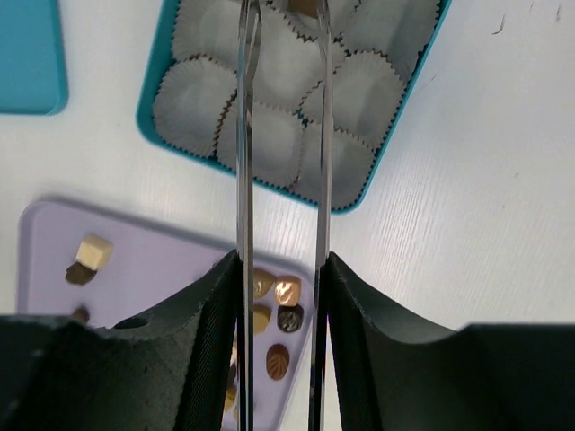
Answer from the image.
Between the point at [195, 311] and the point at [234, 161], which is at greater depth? point at [234, 161]
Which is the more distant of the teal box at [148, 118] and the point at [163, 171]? point at [163, 171]
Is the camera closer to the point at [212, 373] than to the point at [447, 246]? Yes
